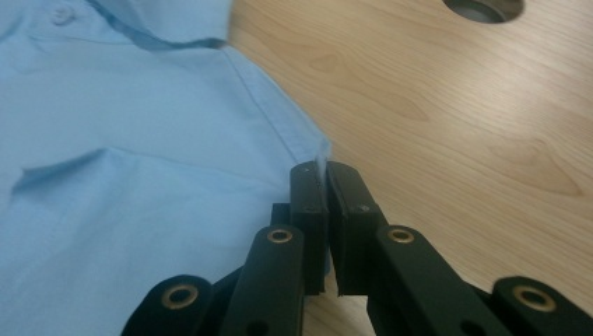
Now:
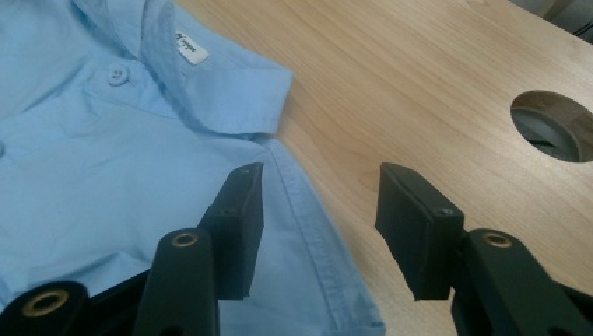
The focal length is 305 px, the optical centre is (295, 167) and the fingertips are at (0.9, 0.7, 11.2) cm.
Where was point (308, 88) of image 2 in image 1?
[251, 2]
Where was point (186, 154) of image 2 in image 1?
[146, 69]
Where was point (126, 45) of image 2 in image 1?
out of view
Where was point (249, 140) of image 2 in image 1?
[203, 47]
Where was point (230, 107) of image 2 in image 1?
[178, 20]
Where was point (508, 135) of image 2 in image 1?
[440, 12]
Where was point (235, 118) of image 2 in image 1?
[185, 28]
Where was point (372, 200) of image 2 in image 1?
[324, 79]
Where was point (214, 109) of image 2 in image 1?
[164, 24]
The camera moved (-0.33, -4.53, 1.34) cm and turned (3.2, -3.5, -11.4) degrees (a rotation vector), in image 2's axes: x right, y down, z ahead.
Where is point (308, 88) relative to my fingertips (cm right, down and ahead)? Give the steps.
In image 1: (251, 2)
Lens distortion: small
Without the rotation = (251, 2) rotated by (-3.2, 3.5, 11.4) degrees = (301, 20)
Parallax in y = 20 - 88 = -68 px
Pixels from centre = 20 - 167 = -147 px
Depth = (focal length * move down - pixels from centre * move ahead) / parallax = (305 * (-4.53) - (-147) * 1.34) / (-68) = (-1381.65 - (-196.98)) / (-68) = -1184.67 / (-68) = 17.4 cm
Right of the camera = (x - centre x) * depth / focal length = (308 - 295) * 17.4 / 305 = 0.7 cm
Down from the camera = (y - centre y) * depth / focal length = (88 - 167) * 17.4 / 305 = -4.5 cm
Offset = (right, down, depth) - fingertips = (0.7, -4.5, 17.4) - (0.9, 0.7, 11.2) = (-0.2, -5.2, 6.2) cm
Between the fingers? no
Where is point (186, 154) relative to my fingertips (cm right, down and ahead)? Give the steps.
In image 1: (146, 69)
Lens distortion: small
Without the rotation = (146, 69) rotated by (-3.2, 3.5, 11.4) degrees = (190, 65)
Parallax in y = 65 - 154 = -89 px
Pixels from centre = 65 - 167 = -102 px
Depth = (focal length * move down - pixels from centre * move ahead) / parallax = (305 * (-4.53) - (-102) * 1.34) / (-89) = (-1381.65 - (-136.68)) / (-89) = -1244.97 / (-89) = 14.0 cm
Right of the camera = (x - centre x) * depth / focal length = (186 - 295) * 14.0 / 305 = -5.0 cm
Down from the camera = (y - centre y) * depth / focal length = (154 - 167) * 14.0 / 305 = -0.6 cm
Offset = (right, down, depth) - fingertips = (-5.0, -0.6, 14.0) - (0.9, 0.7, 11.2) = (-5.9, -1.3, 2.8) cm
Between the fingers? no
